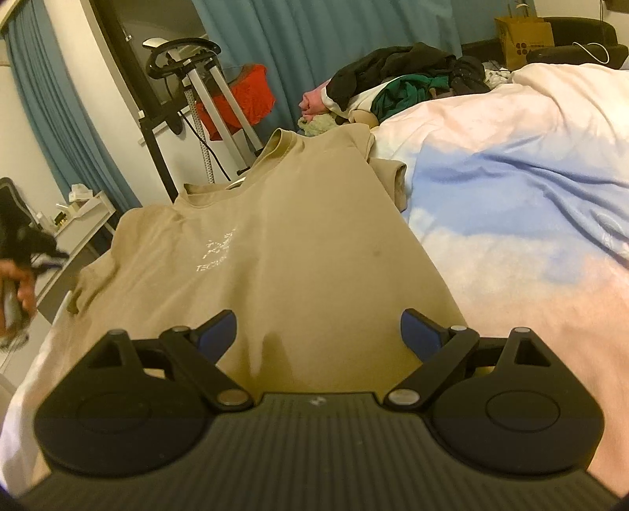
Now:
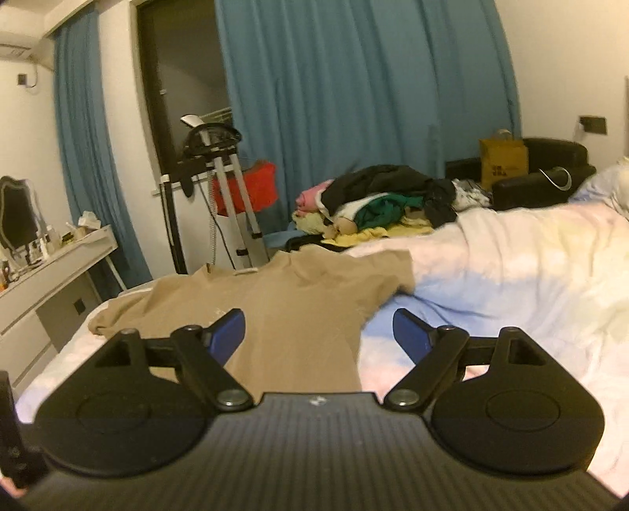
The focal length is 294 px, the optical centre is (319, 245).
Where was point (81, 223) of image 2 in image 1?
[71, 199]
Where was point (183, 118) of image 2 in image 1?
[145, 43]
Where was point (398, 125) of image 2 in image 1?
[400, 9]
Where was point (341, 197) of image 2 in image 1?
[351, 83]
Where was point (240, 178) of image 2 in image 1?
[227, 91]
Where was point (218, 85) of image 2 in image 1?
[186, 12]
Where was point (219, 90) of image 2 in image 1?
[189, 17]
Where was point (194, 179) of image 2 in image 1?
[180, 114]
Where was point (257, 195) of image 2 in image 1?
[250, 104]
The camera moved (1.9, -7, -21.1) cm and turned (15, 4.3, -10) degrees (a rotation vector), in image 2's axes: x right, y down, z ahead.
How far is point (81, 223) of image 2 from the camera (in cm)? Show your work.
Match in image 1: (71, 199)
Lens distortion: too large to triangulate
Estimated depth ~ 142.7 cm
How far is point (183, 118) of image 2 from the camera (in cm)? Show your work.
Match in image 1: (145, 43)
Lens distortion: too large to triangulate
Estimated depth ~ 100.6 cm
